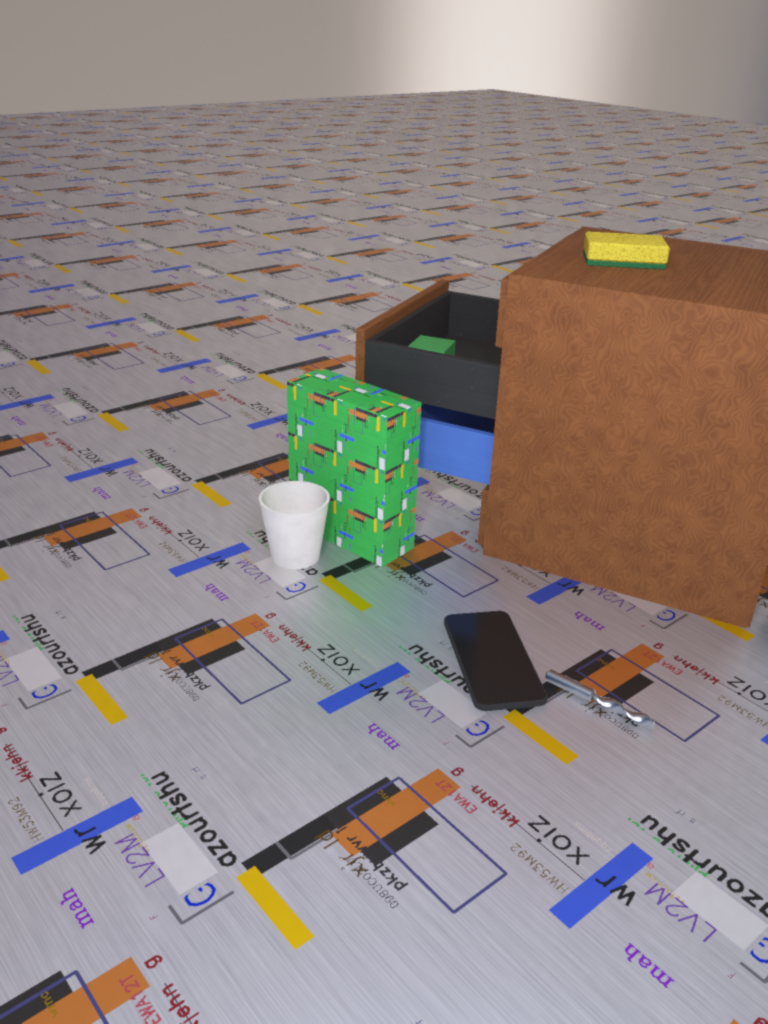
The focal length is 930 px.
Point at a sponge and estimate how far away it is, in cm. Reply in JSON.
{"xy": [625, 250], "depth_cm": 102.8}
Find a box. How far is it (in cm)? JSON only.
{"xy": [357, 460], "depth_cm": 110.0}
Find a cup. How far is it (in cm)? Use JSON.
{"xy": [294, 529], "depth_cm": 109.3}
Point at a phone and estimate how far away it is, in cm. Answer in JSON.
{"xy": [494, 661], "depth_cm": 97.4}
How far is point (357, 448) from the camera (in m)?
1.092
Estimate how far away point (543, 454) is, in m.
1.074
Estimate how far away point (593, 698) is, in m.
0.930
